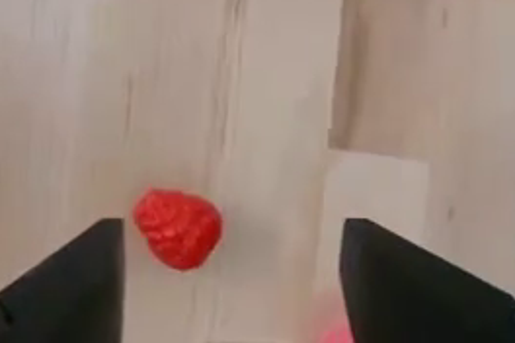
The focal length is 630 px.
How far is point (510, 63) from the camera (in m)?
0.25
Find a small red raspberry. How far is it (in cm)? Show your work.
Pixel: (178, 228)
Endpoints: (139, 229), (221, 229)
Apparent size = 221 - 139 = 82 px
Real size ≈ 2.5 cm
Depth = focal length × real size / apparent size = 630 × 2.5 / 82 = 19.2 cm
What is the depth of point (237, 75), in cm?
21.5
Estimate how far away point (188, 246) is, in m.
0.19
